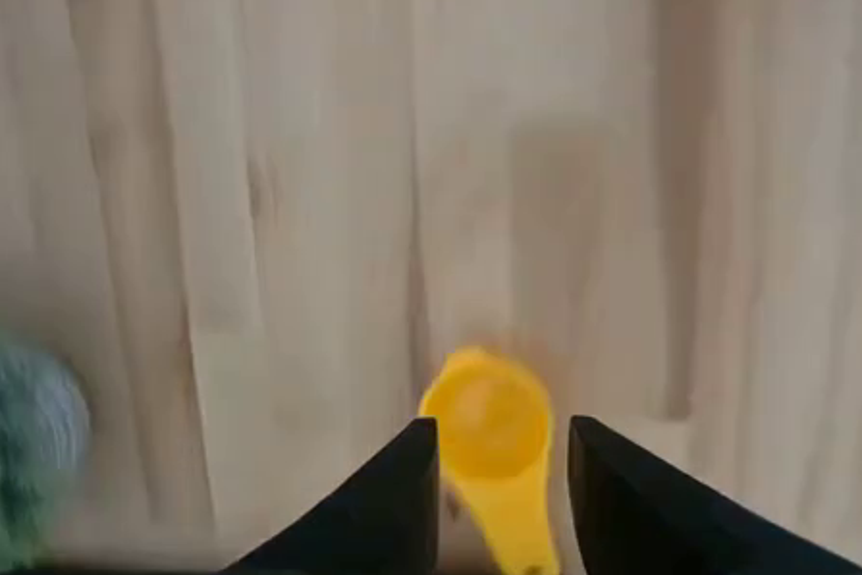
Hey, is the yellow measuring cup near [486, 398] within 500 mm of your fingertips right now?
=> Yes
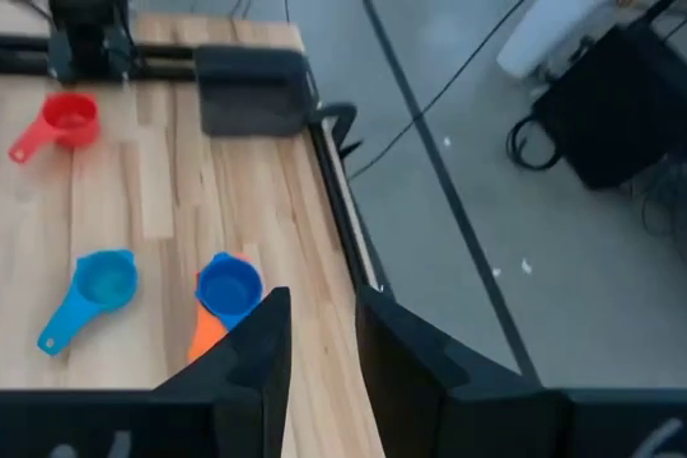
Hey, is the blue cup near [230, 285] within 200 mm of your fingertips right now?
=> No
